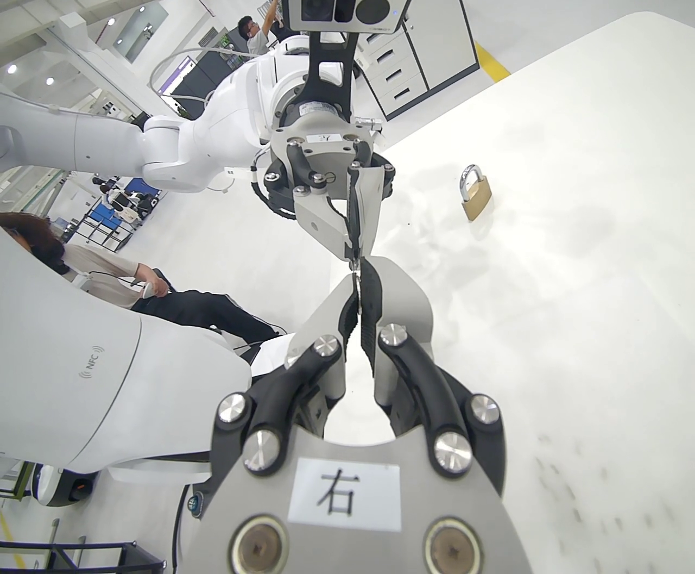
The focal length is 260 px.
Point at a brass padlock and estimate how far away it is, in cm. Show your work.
Pixel: (475, 194)
Edge pixels: (460, 194), (490, 190)
Apparent size = √((490 − 460)² + (194 − 190)²) = 30 px
Real size ≈ 3.5 cm
Depth = focal length × real size ÷ apparent size = 260 × 3.5 ÷ 30 = 30.3 cm
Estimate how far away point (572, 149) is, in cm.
29.8
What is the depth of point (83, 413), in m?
0.267
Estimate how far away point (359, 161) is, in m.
0.164
